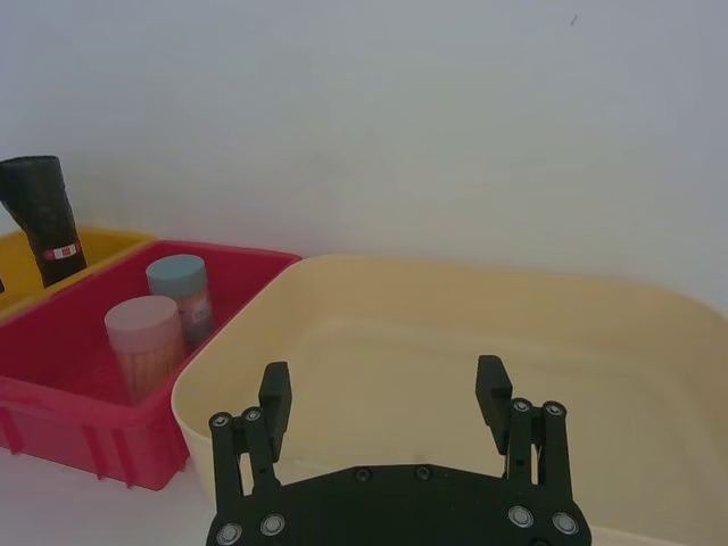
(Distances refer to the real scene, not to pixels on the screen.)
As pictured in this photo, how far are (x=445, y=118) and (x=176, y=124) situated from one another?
10.38 inches

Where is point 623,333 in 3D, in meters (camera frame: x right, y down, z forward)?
(0.222, 0.051, 0.377)

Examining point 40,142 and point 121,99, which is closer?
point 121,99

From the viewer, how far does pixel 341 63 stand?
0.375 m

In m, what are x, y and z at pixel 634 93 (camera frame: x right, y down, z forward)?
(0.201, -0.133, 0.327)

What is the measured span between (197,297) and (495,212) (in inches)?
10.76

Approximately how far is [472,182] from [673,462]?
0.250 meters

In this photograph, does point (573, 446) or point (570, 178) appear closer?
point (573, 446)

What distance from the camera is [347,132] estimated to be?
0.399 metres

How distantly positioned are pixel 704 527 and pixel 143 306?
38.8 centimetres

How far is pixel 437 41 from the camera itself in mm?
349

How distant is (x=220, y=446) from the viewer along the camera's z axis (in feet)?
0.451

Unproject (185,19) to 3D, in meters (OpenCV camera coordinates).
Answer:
(-0.157, -0.226, 0.396)

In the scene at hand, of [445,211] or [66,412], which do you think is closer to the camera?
[66,412]

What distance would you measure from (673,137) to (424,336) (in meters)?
0.256

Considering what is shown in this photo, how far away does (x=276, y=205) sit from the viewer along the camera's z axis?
0.451 m

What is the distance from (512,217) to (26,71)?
513mm

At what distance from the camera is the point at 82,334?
403 millimetres

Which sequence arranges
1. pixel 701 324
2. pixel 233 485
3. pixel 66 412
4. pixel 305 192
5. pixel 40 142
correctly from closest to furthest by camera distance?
pixel 233 485 < pixel 66 412 < pixel 701 324 < pixel 305 192 < pixel 40 142

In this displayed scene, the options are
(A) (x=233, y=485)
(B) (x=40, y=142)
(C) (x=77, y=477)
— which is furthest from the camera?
(B) (x=40, y=142)

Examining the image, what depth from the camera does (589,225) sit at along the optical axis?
1.232 ft

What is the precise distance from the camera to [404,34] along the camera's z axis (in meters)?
0.353

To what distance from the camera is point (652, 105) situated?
0.327m
